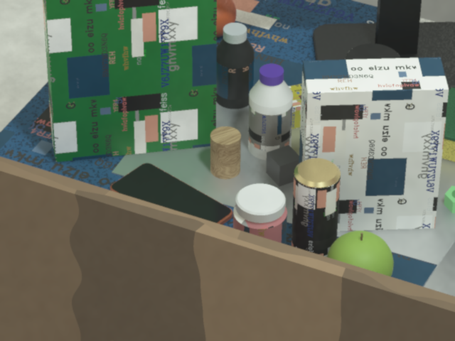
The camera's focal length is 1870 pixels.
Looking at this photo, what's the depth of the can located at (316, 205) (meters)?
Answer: ~2.12 meters
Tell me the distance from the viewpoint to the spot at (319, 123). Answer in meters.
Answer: ~2.14 meters
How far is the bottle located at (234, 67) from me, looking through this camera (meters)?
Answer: ~2.40 meters
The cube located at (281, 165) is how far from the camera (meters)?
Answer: ~2.29 meters
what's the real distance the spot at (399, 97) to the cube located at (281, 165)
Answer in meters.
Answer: ~0.23 meters
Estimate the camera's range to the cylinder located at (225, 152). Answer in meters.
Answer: ~2.30 meters
